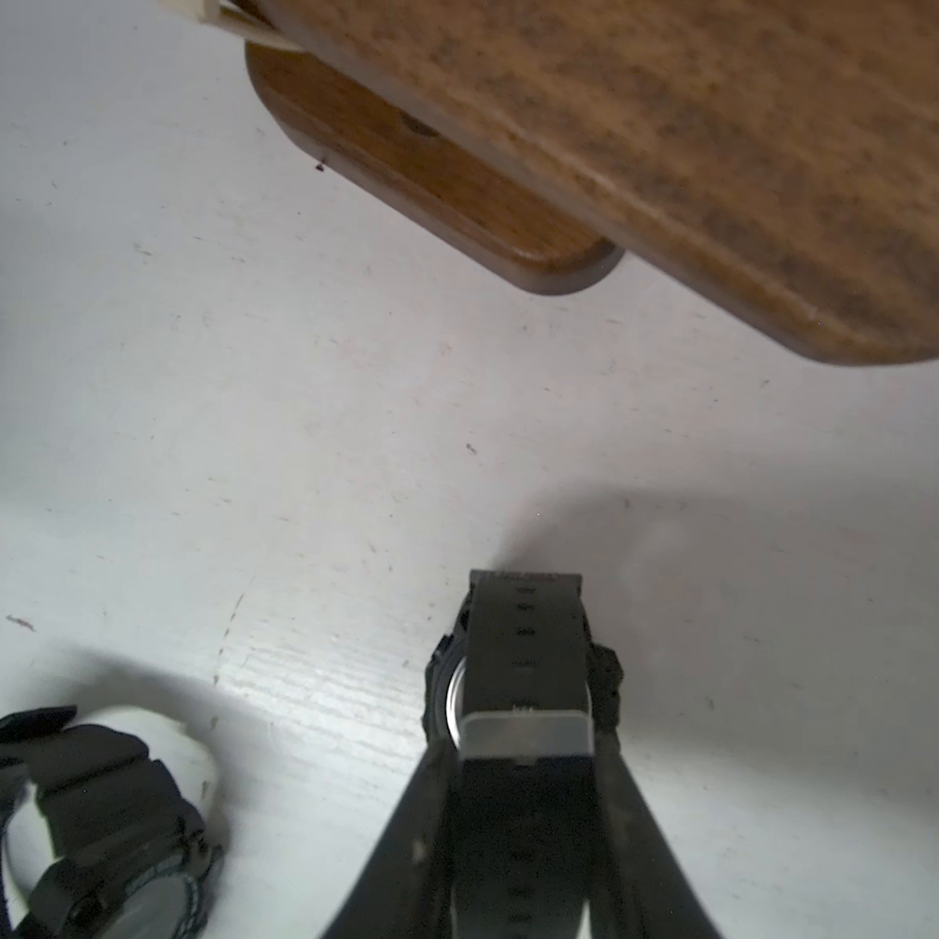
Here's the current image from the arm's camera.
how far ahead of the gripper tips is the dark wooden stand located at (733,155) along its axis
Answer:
roughly 3.2cm
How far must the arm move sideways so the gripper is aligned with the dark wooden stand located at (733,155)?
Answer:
3.4cm to the right
